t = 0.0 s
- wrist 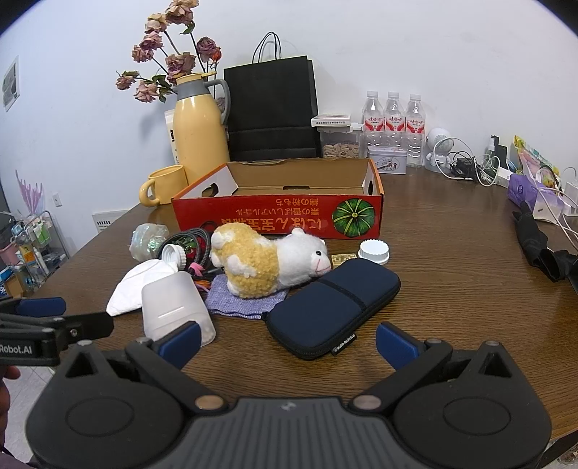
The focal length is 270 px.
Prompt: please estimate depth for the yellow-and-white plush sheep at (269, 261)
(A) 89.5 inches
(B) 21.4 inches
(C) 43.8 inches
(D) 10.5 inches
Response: D

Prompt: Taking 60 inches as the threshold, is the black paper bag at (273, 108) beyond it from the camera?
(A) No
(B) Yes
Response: A

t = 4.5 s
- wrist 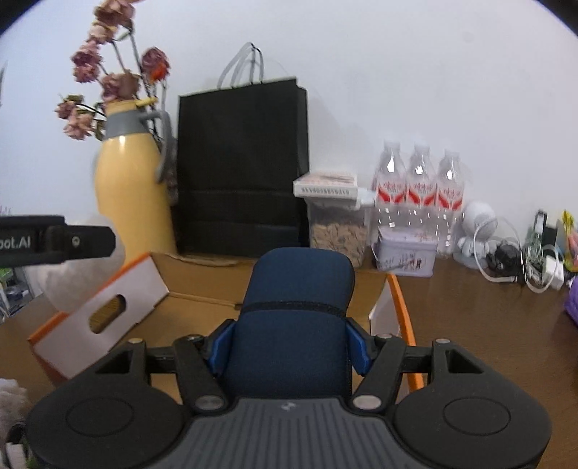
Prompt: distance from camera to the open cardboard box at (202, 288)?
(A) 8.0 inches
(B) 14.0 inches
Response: B

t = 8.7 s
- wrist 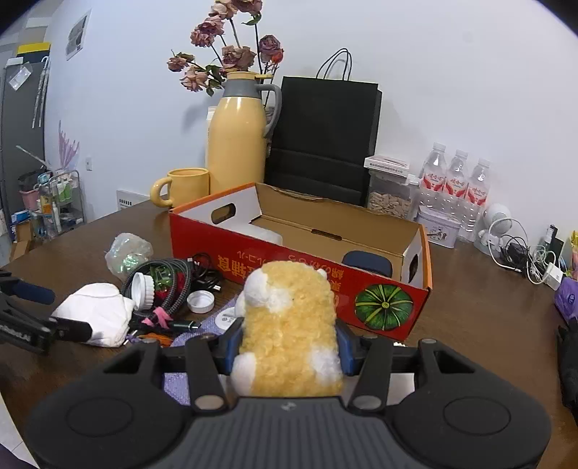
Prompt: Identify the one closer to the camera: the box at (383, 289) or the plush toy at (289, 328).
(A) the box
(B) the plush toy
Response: B

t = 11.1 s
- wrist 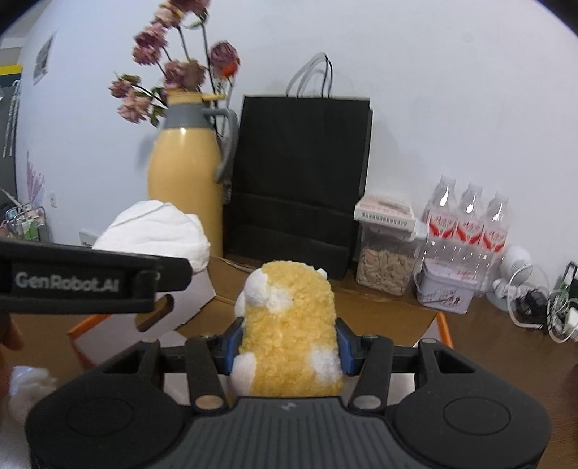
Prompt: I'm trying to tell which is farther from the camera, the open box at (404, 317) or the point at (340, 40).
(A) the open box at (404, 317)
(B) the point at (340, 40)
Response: B

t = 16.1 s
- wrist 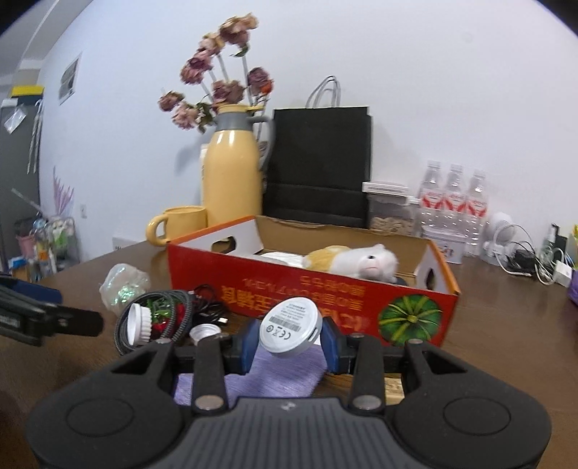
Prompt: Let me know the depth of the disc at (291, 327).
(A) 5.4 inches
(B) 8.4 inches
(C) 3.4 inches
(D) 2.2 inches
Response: A

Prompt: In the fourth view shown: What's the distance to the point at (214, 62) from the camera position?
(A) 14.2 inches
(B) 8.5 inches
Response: A

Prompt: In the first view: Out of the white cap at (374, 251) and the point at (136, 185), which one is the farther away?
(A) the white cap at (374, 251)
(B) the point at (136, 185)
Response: B

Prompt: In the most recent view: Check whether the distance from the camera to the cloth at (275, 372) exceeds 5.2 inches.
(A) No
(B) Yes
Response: B

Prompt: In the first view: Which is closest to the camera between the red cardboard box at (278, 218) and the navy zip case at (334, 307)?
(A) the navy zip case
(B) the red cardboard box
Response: A

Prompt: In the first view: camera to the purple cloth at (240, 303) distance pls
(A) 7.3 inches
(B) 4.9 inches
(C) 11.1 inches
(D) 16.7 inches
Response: C

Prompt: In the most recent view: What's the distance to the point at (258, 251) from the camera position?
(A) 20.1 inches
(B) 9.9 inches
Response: A

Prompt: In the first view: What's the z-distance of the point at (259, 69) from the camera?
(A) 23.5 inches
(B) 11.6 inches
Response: A

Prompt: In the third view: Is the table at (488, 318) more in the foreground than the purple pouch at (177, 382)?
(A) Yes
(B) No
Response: B

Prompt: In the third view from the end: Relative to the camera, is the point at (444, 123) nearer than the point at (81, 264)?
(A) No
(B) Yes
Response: A

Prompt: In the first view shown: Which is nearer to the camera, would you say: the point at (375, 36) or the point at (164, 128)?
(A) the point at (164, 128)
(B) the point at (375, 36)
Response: B

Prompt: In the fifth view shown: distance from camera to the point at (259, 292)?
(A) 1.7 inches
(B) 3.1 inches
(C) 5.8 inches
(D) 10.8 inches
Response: D

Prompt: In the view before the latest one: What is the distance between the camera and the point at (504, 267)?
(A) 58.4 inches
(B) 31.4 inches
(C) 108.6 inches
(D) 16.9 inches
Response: D

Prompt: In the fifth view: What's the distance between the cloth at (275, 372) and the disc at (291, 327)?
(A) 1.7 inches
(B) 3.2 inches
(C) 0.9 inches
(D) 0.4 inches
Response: B

